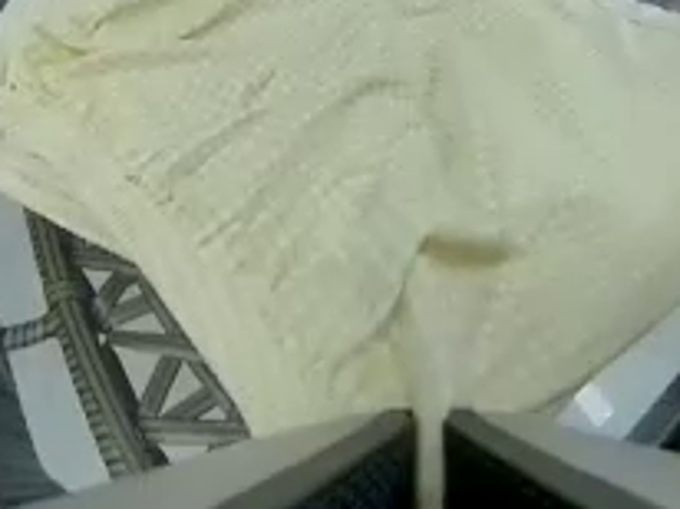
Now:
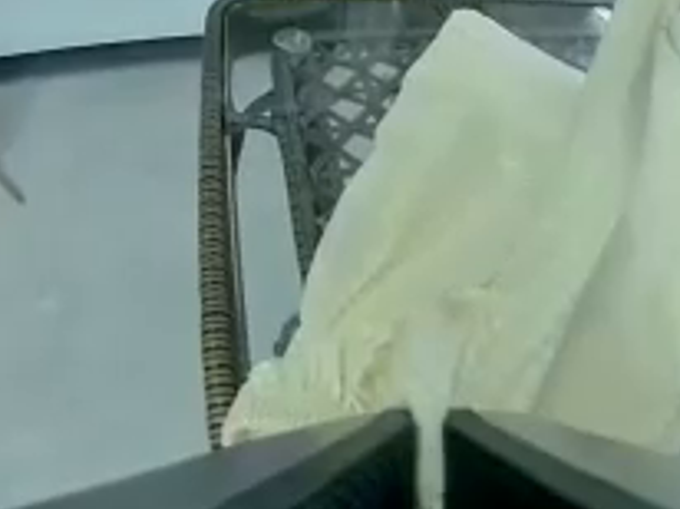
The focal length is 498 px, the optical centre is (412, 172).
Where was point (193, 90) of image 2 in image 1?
out of view
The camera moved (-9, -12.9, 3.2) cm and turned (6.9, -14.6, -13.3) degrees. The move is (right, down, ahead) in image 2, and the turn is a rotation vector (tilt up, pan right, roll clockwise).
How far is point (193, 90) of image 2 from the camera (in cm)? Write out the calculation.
In image 1: out of view, so can't triangulate
Estimated depth: about 128.4 cm
